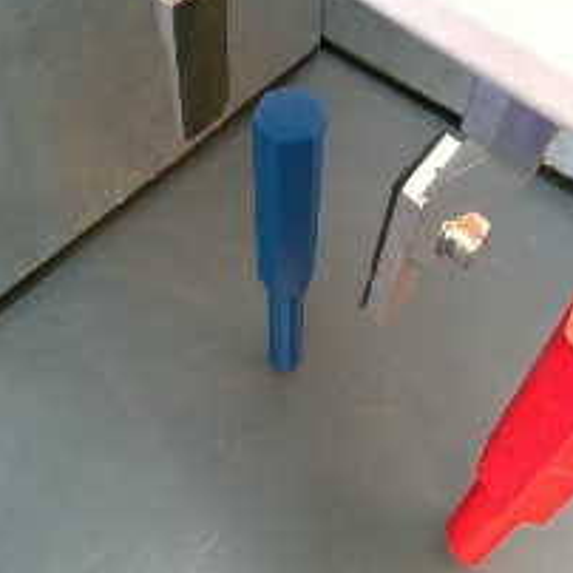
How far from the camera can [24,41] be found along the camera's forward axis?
22.1cm

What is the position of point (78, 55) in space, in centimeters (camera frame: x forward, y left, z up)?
(23.6, 11.5, 9.6)

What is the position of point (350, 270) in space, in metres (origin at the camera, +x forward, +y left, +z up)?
(0.237, -0.033, 0.006)

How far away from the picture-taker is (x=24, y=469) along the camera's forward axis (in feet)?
0.591

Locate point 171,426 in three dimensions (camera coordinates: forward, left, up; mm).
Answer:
(192, 50, -46)

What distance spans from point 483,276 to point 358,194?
7.6cm

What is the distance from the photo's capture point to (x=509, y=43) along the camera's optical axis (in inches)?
2.58

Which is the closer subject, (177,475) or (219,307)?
(177,475)

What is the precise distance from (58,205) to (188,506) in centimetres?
14.0

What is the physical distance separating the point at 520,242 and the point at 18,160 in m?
0.268

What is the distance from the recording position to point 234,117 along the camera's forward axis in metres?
0.302

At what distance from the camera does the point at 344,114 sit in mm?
305

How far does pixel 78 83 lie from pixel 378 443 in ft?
0.684

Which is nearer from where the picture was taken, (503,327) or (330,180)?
(503,327)

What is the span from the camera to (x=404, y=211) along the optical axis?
110mm

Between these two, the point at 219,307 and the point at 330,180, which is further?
the point at 330,180

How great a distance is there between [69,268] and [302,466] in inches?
5.86

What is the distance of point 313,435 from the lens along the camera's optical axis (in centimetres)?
19.2

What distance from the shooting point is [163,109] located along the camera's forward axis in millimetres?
264

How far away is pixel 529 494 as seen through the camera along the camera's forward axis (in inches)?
4.73

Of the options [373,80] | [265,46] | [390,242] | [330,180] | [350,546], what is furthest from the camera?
[373,80]

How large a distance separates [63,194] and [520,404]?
22.1cm

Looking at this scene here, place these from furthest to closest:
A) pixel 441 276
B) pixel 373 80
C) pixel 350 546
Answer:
pixel 373 80 → pixel 441 276 → pixel 350 546
